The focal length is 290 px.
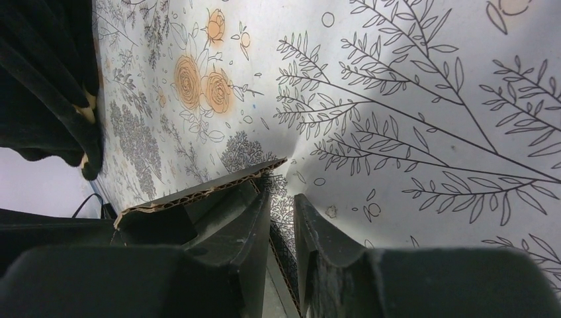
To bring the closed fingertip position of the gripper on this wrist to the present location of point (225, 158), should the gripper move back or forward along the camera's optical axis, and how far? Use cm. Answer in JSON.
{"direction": "forward", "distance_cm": 4.9}

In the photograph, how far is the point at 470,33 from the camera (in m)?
0.09

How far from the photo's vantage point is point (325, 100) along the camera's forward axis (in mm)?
128

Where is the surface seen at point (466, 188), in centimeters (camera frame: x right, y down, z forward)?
(6.2, 0.9, 9.6)

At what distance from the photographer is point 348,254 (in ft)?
0.23

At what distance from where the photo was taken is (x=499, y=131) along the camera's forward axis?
0.281 ft

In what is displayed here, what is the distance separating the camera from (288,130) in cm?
14.9

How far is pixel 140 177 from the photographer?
1.139ft

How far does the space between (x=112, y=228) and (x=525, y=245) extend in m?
0.22

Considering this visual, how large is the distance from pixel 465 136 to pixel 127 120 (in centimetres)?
34.1

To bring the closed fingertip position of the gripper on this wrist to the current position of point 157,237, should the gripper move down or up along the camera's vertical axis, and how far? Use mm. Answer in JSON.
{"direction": "down", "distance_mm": 20}

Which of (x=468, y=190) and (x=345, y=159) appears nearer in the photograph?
(x=468, y=190)

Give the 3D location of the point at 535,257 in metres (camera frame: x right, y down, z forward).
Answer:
(0.077, 0.029, 0.087)

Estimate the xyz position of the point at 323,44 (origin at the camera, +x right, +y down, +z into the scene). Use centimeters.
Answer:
(1.7, -5.0, 12.2)

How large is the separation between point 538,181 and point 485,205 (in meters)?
0.02

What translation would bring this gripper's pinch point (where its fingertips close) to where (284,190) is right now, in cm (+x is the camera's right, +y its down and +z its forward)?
(0.1, -0.2, 1.3)

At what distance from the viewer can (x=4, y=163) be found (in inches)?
22.29

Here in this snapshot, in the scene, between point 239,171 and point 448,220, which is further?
point 239,171

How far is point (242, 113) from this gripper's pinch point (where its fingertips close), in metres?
0.06

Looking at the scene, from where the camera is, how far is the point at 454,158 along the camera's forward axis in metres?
0.10

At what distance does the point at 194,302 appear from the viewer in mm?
41

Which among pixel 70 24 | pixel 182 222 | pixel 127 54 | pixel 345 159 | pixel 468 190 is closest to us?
pixel 468 190

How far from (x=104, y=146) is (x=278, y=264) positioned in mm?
388

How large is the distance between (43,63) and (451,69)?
39.0 cm

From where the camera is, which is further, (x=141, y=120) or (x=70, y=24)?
(x=70, y=24)

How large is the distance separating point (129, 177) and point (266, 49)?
0.32 meters

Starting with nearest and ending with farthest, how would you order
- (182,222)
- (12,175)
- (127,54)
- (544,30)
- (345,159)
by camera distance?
(544,30)
(345,159)
(182,222)
(127,54)
(12,175)
